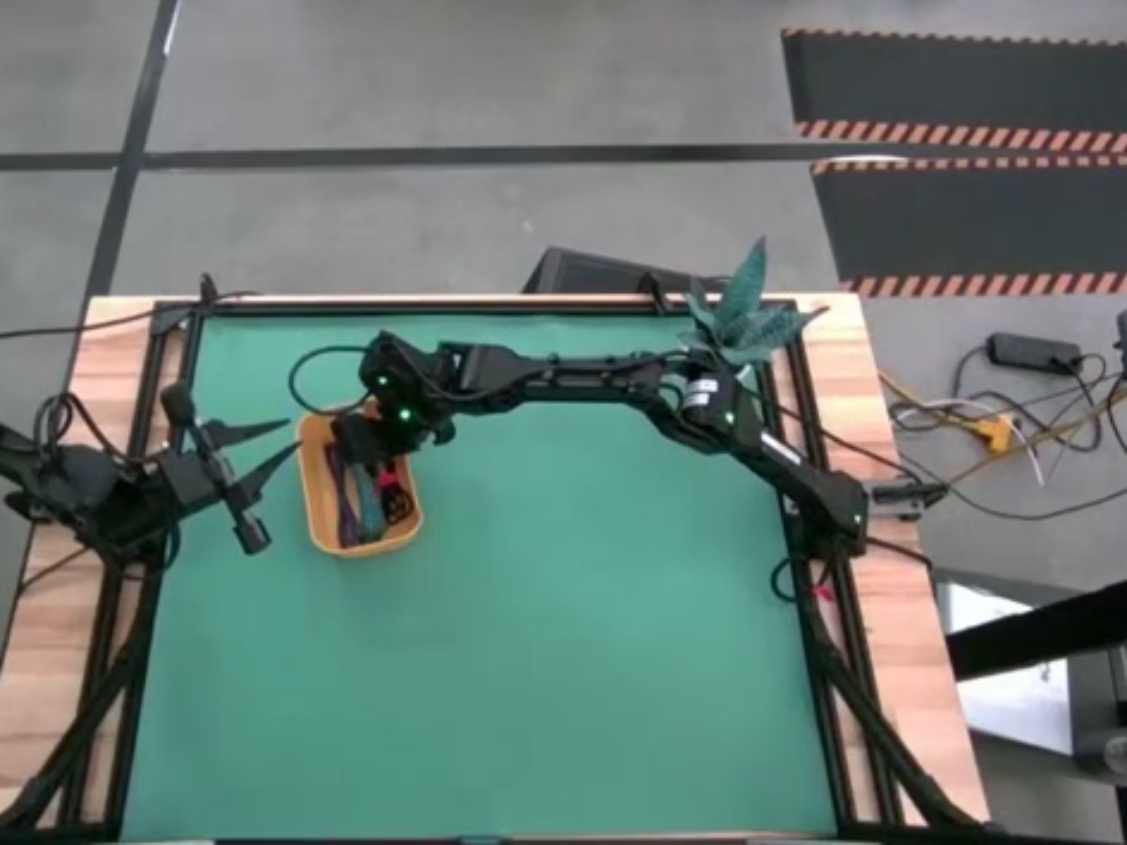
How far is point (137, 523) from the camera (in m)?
0.739
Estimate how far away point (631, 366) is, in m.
0.780
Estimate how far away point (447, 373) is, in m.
0.855
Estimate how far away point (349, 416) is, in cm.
89.7
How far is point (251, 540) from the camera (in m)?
0.744
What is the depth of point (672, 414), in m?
0.770
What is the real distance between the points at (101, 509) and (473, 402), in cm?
38.2
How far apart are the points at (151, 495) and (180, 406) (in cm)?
9.0
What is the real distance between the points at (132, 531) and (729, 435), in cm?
59.9
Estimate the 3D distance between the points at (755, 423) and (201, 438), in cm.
57.8
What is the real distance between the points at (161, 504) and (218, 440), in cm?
8.3
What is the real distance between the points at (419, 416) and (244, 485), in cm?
23.8
